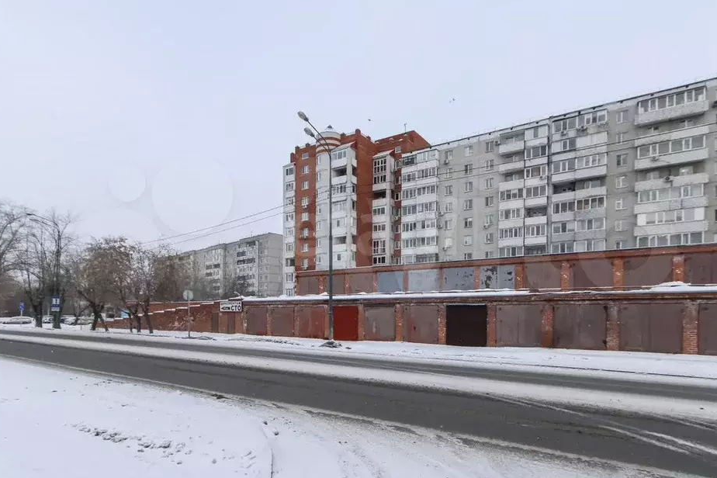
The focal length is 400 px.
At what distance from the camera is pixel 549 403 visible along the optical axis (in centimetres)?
827

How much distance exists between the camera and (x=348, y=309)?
28.1 m

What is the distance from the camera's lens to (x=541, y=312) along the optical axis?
69.4 ft

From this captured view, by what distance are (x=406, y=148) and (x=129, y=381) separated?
5621 centimetres

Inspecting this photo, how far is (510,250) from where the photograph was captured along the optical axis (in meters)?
47.4

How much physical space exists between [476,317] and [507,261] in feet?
24.3

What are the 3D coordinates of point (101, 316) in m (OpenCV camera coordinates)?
(-26.32, 7.91, 41.99)

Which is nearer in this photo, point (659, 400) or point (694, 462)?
point (694, 462)

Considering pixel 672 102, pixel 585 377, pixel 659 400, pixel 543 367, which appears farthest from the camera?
pixel 672 102

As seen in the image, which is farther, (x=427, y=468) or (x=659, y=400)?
(x=659, y=400)

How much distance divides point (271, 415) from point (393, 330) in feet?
62.0

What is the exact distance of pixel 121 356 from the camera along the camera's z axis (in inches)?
659

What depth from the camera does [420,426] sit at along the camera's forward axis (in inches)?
270

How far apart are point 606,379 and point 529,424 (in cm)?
633

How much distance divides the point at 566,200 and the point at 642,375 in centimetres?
3611

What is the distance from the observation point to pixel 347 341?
88.6ft

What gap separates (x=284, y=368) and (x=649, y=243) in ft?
136

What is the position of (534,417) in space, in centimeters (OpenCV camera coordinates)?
(326, 329, 727)

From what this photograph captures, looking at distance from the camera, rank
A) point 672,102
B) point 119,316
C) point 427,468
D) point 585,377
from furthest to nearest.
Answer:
point 119,316
point 672,102
point 585,377
point 427,468

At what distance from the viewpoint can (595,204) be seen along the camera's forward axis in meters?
42.7

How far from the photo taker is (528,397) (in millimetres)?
8760

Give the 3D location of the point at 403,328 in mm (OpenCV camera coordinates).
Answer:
(2885, 5721, 25386)

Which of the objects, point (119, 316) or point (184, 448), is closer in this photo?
point (184, 448)
